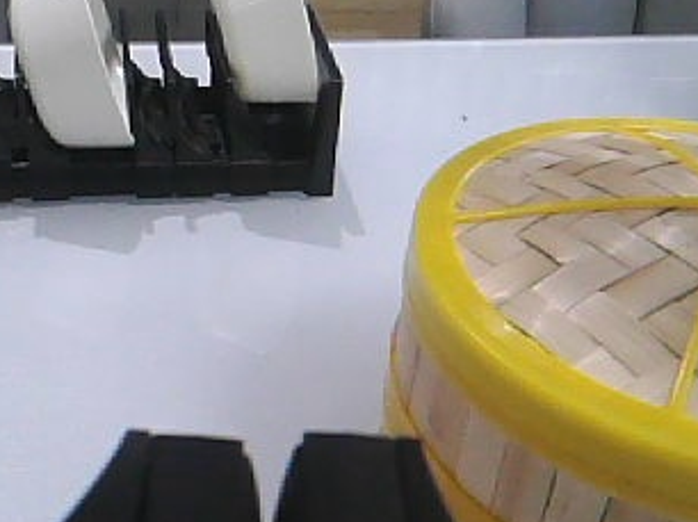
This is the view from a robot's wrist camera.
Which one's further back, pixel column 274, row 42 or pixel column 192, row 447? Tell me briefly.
Pixel column 274, row 42, I'd say.
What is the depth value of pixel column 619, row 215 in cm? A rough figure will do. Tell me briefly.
Around 40 cm.
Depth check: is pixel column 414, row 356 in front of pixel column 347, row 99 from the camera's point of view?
yep
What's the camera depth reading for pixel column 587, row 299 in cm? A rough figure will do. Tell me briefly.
Approximately 37 cm.
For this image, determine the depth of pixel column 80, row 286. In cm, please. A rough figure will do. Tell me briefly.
59 cm from the camera.
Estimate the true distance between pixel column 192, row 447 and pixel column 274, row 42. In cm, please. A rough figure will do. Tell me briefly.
I get 56 cm.
